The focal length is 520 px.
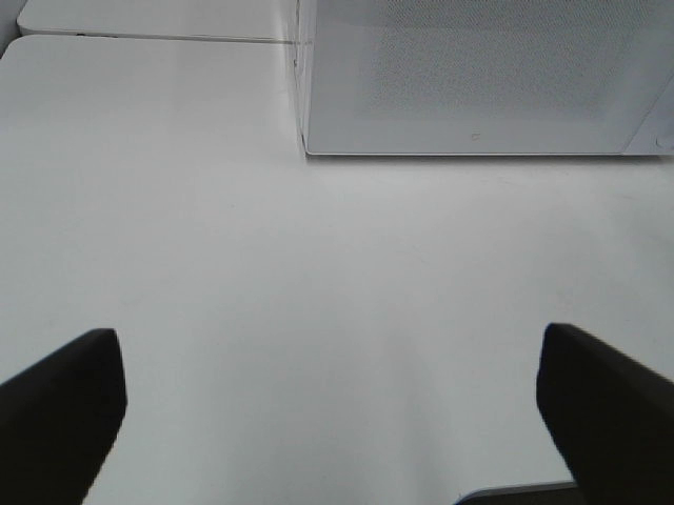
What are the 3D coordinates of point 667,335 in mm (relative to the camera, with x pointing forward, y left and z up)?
(431, -273, -87)

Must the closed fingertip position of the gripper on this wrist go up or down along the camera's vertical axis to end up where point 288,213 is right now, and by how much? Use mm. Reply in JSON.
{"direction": "up", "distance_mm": 48}

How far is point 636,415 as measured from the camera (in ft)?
0.289

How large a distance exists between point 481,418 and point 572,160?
32.9cm

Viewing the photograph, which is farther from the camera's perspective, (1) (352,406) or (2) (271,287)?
(2) (271,287)

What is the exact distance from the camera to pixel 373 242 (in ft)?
1.566

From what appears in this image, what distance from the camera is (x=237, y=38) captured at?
704mm

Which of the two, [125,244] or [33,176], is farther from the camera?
[33,176]

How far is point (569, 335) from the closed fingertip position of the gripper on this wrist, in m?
0.051

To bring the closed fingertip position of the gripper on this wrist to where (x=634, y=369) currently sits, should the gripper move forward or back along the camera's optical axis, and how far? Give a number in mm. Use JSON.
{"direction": "back", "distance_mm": 25}

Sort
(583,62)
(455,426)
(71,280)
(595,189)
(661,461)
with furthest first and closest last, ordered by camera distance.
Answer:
(595,189) > (583,62) > (71,280) > (455,426) > (661,461)

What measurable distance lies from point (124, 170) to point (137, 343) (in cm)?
20.0

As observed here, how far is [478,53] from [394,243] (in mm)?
182

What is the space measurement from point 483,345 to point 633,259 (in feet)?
0.605

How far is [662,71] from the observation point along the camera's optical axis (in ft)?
1.610

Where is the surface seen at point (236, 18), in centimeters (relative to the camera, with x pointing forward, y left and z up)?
(74.0, 13.9, 29.9)

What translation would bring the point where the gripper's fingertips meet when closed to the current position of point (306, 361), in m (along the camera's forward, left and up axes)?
(0.274, 0.021, -0.068)

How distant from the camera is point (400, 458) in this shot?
0.352m

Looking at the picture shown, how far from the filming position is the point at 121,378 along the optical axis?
12.0cm

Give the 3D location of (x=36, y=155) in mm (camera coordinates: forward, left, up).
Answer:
(528, 301, 75)

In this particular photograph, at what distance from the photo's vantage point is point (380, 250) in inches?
18.55

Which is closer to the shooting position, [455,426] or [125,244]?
[455,426]

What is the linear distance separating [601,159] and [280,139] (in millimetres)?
355

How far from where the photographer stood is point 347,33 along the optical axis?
1.382ft

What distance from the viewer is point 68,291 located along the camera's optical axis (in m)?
0.423

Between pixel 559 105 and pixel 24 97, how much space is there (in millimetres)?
574

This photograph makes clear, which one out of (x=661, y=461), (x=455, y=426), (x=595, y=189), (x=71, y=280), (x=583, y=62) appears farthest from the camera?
(x=595, y=189)
